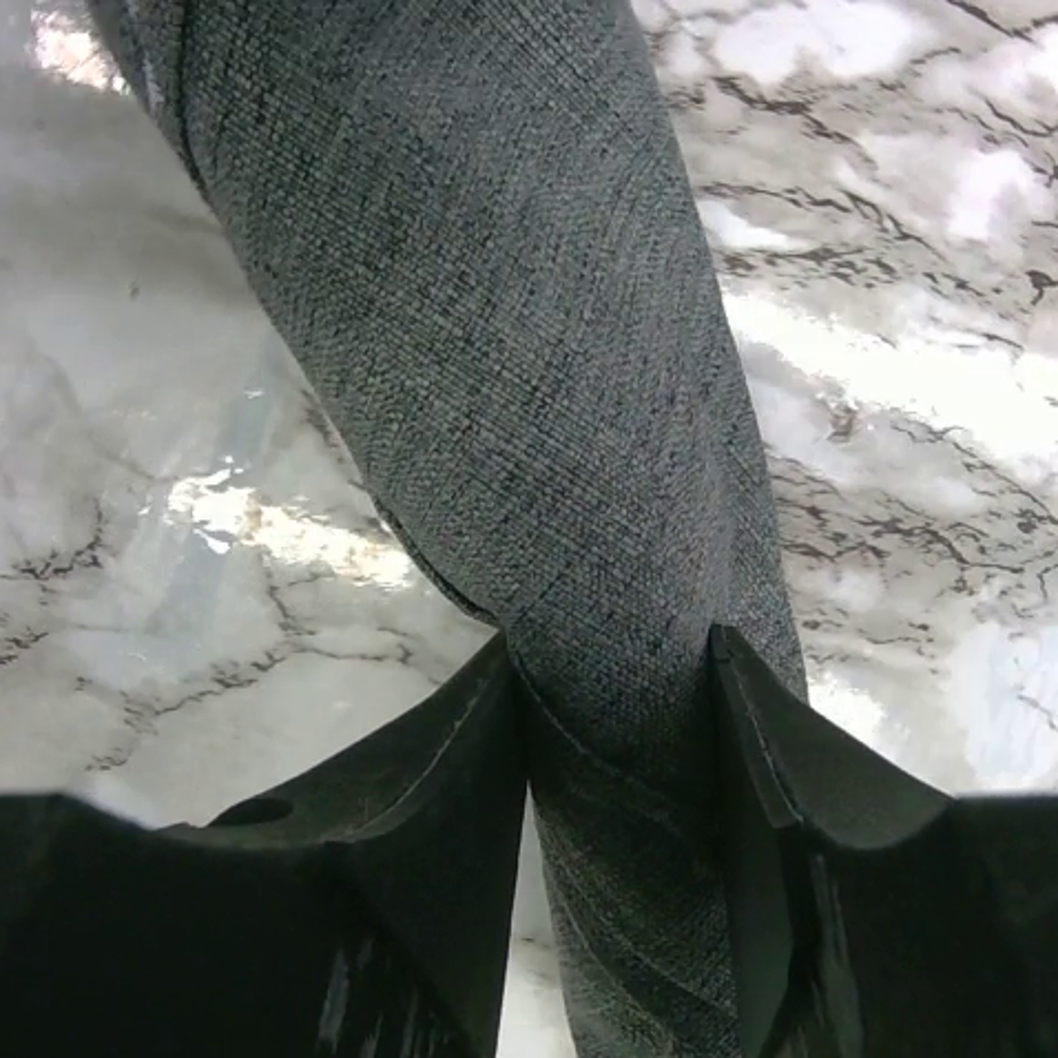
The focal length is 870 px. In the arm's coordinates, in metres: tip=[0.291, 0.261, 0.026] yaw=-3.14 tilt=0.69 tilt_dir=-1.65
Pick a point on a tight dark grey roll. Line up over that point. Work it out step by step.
Tight dark grey roll: pixel (445, 187)
Where the gripper would land: (621, 648)
Error right in the picture: about -0.021 m
Error up in the picture: about 0.069 m
Picture right, in the arm's axes = (cos(yaw), sin(yaw)) = (cos(-3.14), sin(-3.14)) = (-1.000, -0.002)
Picture up, in the arm's axes = (-sin(yaw), cos(yaw)) = (0.002, -1.000)
Move = error right * picture right + error up * picture up = -0.021 * (-1.000, -0.002) + 0.069 * (0.002, -1.000) = (0.021, -0.069) m
Goal = tip + move = (0.291, 0.261) + (0.021, -0.069) = (0.312, 0.192) m
Distance to move = sqrt(0.021^2 + (-0.069)^2) = 0.072 m
Lined up to begin with (within 0.02 m)? 0.072 >= 0.02, so no
